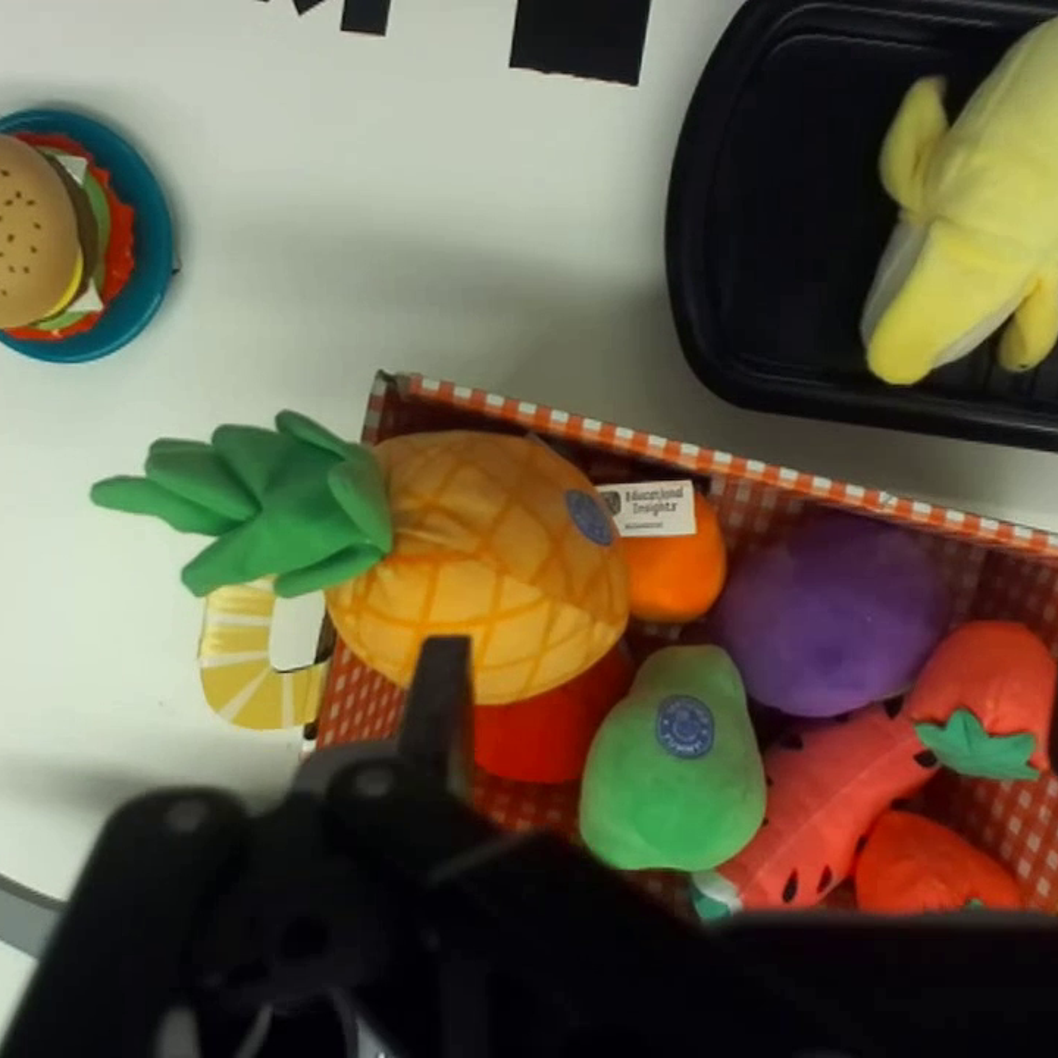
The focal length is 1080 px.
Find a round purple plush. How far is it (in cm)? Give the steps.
Location: (832, 610)
Edges: (742, 675), (929, 546)
Span in pixels = sqrt((929 - 742)^2 + (675 - 546)^2) = 227 px
Actual span ≈ 8.4 cm
Depth = focal length * actual span / span in pixels = 1080 * 8.4 / 227 = 40.0 cm
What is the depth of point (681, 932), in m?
0.086
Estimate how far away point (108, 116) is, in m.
0.435
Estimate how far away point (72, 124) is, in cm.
42.7
